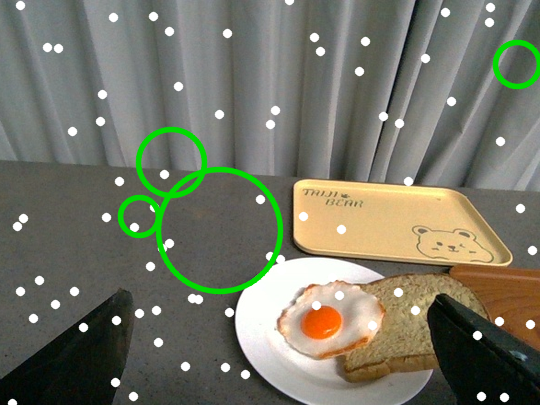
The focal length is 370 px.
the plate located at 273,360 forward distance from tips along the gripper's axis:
16.2 cm
